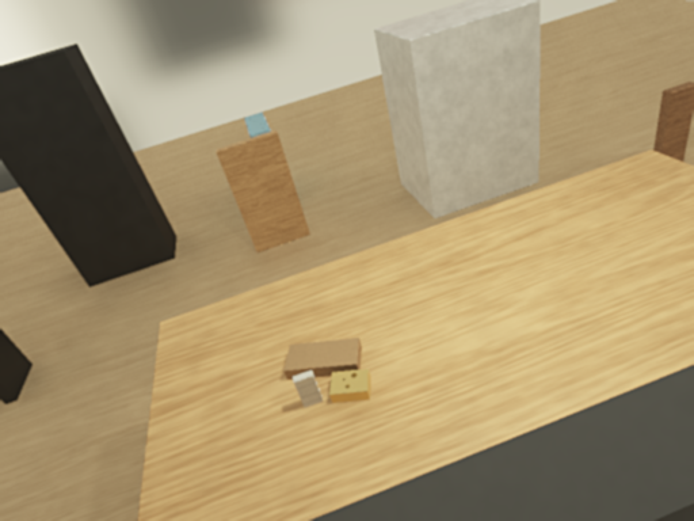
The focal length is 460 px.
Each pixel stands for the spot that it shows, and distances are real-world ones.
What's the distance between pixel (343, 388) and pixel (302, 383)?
about 72 millimeters
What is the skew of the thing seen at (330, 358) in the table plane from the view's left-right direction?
about 5 degrees
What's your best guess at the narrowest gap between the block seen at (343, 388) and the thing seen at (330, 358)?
about 10 millimeters
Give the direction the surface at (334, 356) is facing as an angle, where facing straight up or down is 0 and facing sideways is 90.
about 0 degrees
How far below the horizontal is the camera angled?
about 34 degrees
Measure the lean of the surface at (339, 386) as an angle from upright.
about 88 degrees
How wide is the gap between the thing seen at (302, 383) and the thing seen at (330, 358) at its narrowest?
about 42 millimeters
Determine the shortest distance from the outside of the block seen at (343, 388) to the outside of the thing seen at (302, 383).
about 16 millimeters
